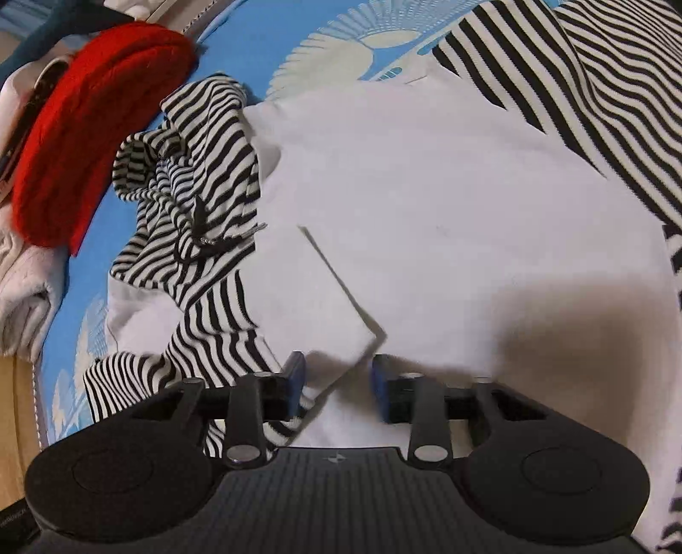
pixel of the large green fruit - Large green fruit not visible
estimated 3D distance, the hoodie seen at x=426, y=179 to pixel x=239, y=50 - 45 cm
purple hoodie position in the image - Not visible
